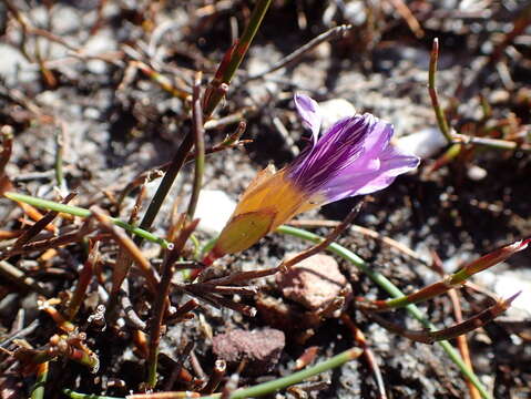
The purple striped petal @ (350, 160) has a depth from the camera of 11 centimetres.
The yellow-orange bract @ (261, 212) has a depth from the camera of 11 centimetres.
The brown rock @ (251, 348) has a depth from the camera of 12 centimetres.
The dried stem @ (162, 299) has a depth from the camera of 10 centimetres.
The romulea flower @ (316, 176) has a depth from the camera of 11 centimetres.
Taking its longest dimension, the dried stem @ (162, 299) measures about 2 centimetres.
